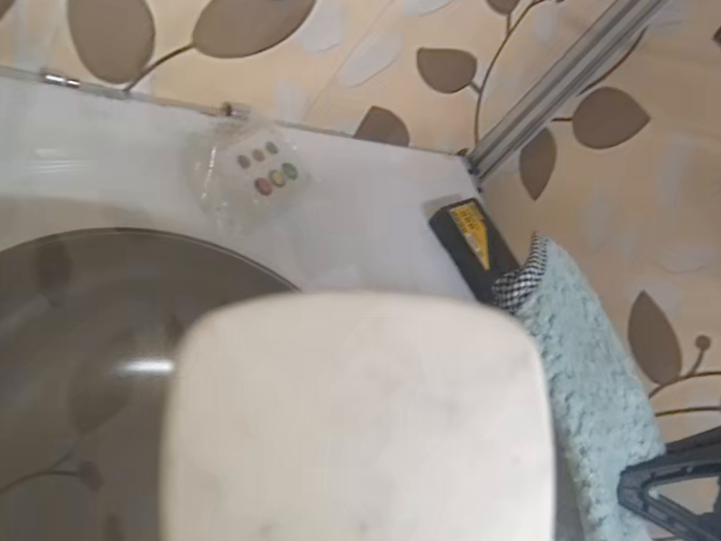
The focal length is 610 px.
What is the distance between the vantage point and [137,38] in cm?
53.9

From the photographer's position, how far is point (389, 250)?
65.8cm

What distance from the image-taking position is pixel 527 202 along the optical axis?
0.876m

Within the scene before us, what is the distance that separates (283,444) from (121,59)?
553 mm

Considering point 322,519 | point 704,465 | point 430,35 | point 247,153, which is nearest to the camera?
point 322,519

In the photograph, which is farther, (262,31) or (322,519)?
(262,31)

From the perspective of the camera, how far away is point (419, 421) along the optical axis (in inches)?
2.49

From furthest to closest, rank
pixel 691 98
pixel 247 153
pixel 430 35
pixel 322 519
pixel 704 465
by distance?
pixel 691 98, pixel 430 35, pixel 247 153, pixel 704 465, pixel 322 519

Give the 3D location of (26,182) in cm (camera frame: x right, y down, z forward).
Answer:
(-23.6, -5.5, 44.2)

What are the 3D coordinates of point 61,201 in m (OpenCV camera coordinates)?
(-0.217, -0.043, 0.451)

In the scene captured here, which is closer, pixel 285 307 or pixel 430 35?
pixel 285 307

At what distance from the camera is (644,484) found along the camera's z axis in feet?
0.951

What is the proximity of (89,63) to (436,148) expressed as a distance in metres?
0.459

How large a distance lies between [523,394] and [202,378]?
0.035 m

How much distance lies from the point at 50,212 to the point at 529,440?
448 mm

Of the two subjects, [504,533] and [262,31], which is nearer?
[504,533]

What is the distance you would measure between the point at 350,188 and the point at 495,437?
62.1 centimetres

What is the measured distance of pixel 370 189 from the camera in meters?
0.698

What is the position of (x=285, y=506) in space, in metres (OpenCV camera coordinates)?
(-0.008, 0.023, 0.061)

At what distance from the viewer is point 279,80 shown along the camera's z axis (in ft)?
2.112

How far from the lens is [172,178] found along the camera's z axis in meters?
0.528

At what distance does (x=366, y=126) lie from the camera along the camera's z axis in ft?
2.484

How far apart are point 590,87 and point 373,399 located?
33.06 inches
